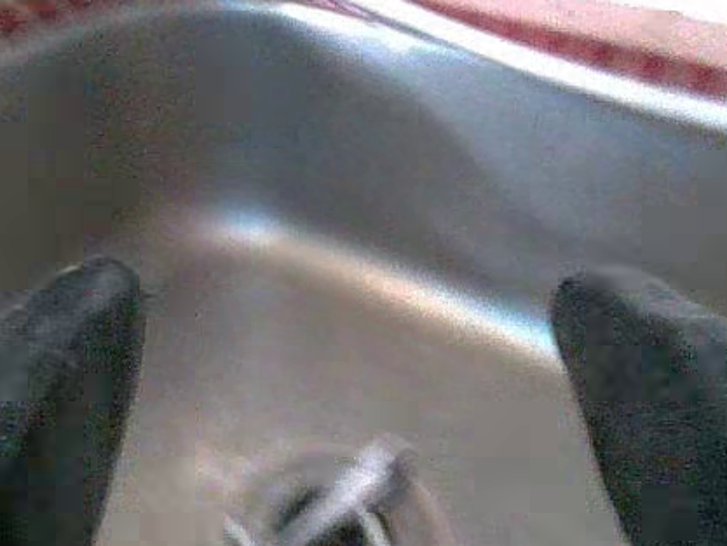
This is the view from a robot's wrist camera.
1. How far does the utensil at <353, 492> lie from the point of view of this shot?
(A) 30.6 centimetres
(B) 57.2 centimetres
(A)
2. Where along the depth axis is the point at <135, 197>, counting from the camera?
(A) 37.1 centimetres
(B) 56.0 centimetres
(A)
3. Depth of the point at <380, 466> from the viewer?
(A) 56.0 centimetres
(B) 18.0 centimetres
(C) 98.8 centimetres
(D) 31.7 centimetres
(D)
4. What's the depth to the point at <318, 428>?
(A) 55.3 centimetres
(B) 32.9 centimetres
(B)
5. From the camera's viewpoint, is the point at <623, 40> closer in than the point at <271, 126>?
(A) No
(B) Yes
(B)
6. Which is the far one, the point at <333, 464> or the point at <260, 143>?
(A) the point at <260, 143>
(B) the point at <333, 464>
(A)
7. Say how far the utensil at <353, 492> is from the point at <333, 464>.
1.6 centimetres
